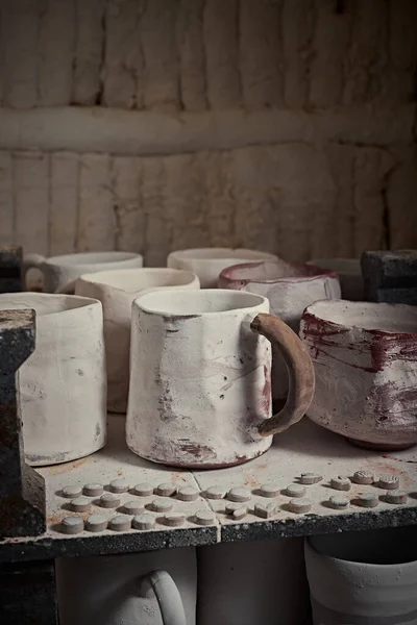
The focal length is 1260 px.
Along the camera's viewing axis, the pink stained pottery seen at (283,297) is eight hundred thirty-one millimetres out.
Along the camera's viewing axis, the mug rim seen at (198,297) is eight hundred three millimetres out.
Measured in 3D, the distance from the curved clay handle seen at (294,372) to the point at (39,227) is three hundred eighty-three millimetres.
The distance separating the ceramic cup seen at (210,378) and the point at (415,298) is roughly one hundred ninety-nine millimetres.
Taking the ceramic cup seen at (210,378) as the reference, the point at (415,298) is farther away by one hundred thirty-one millimetres.
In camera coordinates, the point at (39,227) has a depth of one thousand thirty-eight millimetres.
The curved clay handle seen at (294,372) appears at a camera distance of seven hundred twenty-two millimetres.
